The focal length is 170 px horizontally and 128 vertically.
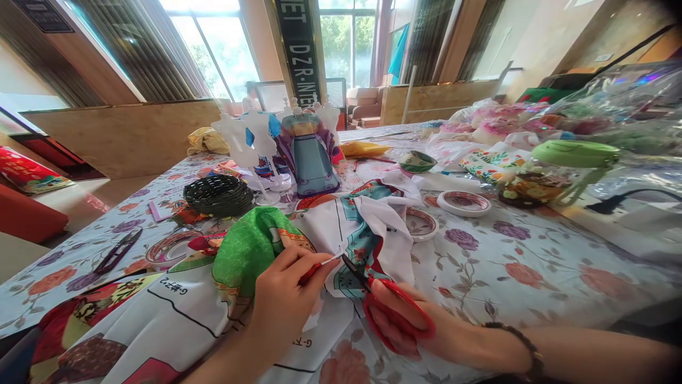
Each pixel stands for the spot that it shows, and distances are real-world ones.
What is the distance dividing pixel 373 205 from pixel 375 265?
0.12 m

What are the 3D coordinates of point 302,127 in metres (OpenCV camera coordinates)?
(-0.058, -0.162, 0.308)

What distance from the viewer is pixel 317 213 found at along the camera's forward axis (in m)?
0.31

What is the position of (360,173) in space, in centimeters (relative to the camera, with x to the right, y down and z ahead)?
(8.6, -9.1, 54.2)

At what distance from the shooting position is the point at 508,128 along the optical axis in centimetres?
49.8

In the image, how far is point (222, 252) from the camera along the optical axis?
201 millimetres

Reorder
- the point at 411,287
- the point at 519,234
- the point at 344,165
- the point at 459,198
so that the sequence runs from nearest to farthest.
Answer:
1. the point at 411,287
2. the point at 519,234
3. the point at 459,198
4. the point at 344,165

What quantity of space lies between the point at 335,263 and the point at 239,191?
26.9 centimetres

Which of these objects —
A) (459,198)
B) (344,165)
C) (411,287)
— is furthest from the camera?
(344,165)

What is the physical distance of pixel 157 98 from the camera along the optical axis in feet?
5.83

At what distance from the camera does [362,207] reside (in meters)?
0.30

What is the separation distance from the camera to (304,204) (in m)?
0.40

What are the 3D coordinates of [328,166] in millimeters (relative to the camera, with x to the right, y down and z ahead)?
(-13, -86, 393)

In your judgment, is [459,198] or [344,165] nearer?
[459,198]

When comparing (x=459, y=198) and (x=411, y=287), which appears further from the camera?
(x=459, y=198)

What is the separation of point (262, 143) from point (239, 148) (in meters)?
0.07

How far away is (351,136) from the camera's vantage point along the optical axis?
101.6cm

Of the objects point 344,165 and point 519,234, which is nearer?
point 519,234

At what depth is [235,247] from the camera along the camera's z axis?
0.21m

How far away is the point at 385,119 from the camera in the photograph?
8.354 ft

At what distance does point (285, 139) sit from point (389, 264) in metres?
0.34

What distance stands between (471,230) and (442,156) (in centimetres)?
36.5

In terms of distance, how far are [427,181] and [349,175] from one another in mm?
221
